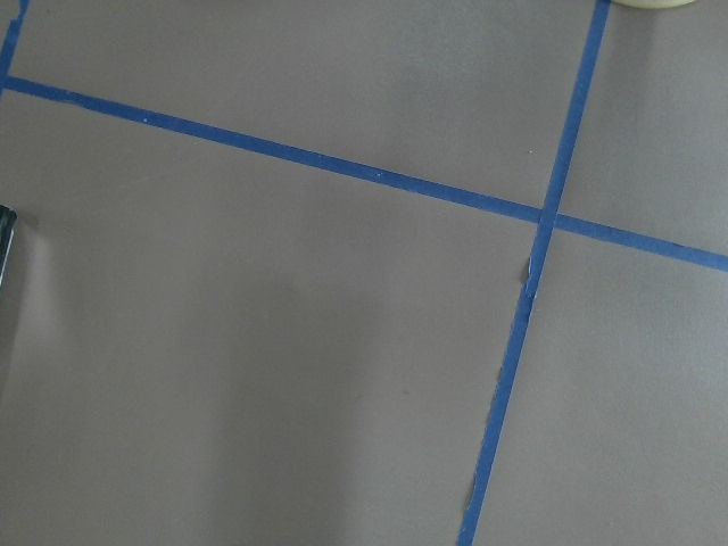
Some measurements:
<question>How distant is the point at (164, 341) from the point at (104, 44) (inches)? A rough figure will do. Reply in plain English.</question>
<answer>roughly 9 inches</answer>
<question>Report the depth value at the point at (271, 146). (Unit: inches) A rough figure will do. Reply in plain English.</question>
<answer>Estimated at 14 inches.</answer>
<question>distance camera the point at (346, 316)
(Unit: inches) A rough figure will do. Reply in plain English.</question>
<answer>Close to 14 inches.</answer>
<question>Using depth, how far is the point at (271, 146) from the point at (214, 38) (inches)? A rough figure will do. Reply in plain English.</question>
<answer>That's roughly 3 inches.</answer>
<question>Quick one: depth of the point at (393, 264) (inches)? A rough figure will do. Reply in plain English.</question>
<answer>I'd estimate 14 inches.</answer>
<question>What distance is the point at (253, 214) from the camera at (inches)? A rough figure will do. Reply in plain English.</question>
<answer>14 inches.</answer>
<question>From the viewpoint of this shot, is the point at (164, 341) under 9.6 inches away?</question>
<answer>No.</answer>
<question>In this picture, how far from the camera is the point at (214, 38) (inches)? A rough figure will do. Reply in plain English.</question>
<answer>15 inches.</answer>
